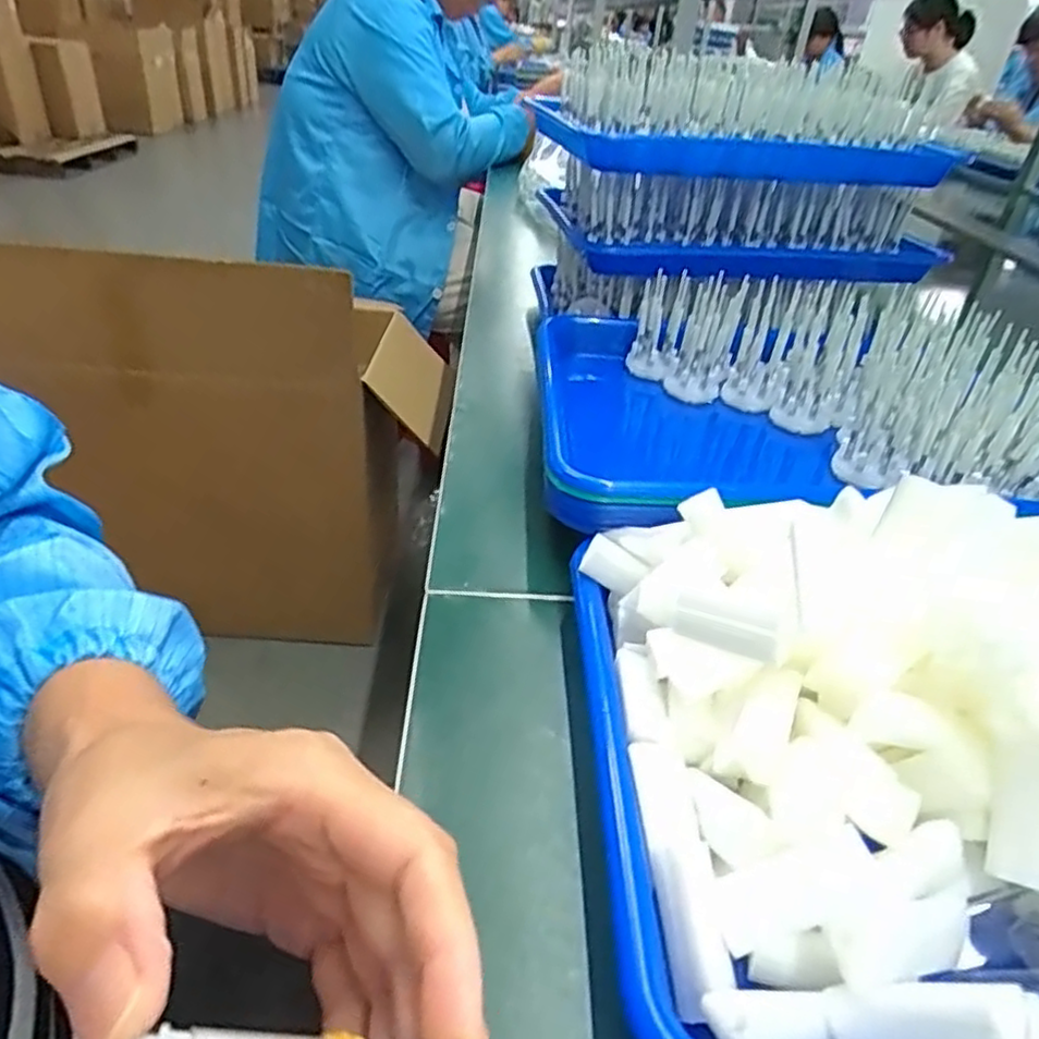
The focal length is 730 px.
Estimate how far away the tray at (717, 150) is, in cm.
61.9
